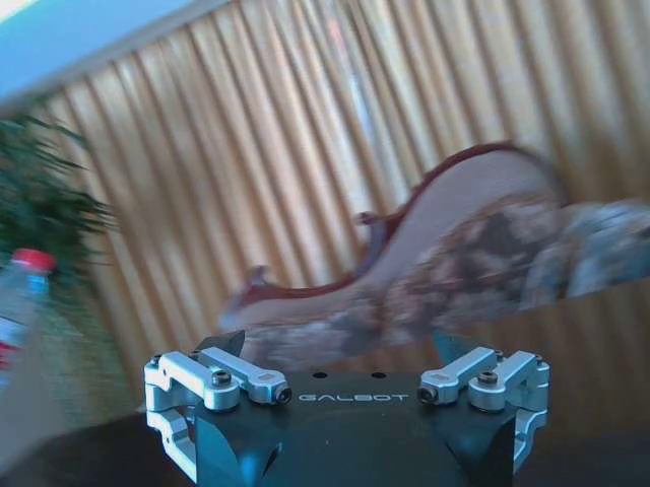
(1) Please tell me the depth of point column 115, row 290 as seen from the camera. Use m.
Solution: about 2.64 m
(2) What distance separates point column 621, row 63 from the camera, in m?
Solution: about 2.01 m
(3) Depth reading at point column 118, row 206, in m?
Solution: about 2.56 m
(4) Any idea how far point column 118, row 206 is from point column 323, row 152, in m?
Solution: about 1.38 m
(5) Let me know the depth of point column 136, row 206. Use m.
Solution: about 2.54 m
